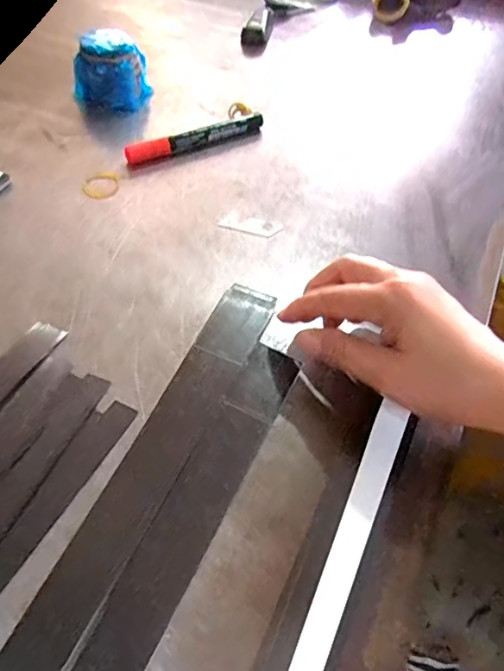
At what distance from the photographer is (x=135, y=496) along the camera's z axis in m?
0.272

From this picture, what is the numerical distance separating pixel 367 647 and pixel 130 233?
30.6 cm

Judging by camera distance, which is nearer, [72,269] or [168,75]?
[72,269]

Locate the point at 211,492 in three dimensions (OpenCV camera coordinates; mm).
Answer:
(-21, 81, 274)

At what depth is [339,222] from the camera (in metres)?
0.427

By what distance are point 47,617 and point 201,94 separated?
0.498 metres

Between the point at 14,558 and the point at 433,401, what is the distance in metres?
0.218

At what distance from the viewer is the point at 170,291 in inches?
14.31

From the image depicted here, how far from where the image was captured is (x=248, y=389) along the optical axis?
0.314 meters

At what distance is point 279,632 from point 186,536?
2.39 inches

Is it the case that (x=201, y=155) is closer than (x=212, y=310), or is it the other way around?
(x=212, y=310)

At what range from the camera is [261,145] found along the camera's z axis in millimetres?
499

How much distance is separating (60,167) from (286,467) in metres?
0.330

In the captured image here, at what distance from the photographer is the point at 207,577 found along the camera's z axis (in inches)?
9.81

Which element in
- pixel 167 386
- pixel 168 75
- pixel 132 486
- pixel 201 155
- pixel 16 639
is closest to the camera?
pixel 16 639

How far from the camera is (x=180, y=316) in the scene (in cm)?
35.1

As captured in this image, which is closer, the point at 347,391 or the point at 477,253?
the point at 347,391

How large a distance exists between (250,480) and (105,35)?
449mm

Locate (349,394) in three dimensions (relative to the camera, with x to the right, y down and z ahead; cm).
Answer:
(5.8, 3.5, 31.9)

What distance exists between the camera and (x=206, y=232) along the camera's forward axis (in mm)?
409

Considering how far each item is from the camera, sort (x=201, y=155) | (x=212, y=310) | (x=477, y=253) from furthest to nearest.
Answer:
(x=201, y=155)
(x=477, y=253)
(x=212, y=310)

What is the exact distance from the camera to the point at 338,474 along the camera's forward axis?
0.288 meters

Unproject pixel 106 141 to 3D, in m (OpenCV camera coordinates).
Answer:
(-0.135, -0.180, 0.491)
